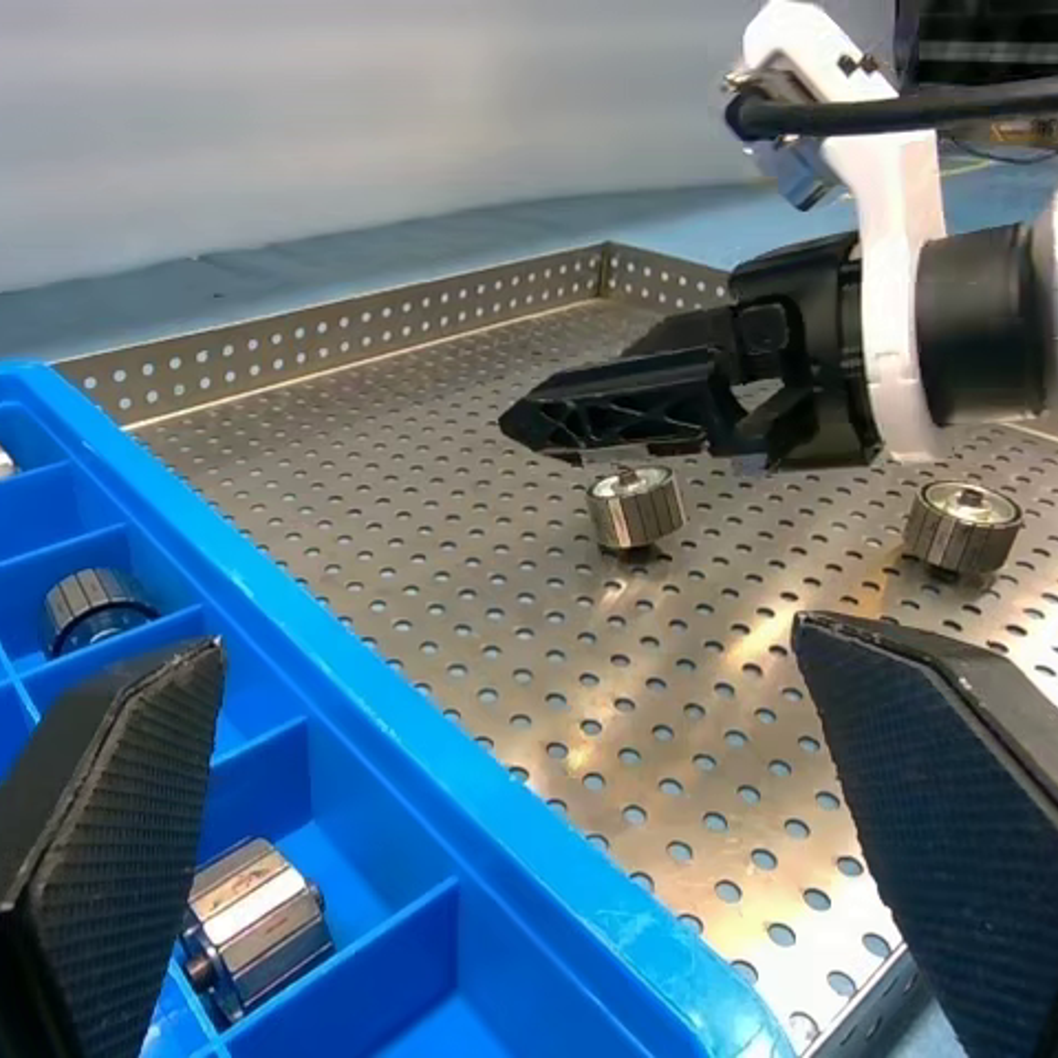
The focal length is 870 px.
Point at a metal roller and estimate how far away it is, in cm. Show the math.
Position in the image: (633, 505)
Opposite edges: (591, 518), (679, 498)
Size in pixels = sqrt((679 - 591)^2 + (518 - 498)^2) = 90 px
Real size: about 3.5 cm
Depth = focal length * real size / size in pixels = 870 * 3.5 / 90 = 33.8 cm
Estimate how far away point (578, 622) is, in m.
0.30
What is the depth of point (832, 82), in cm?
21.1
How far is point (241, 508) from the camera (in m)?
0.37
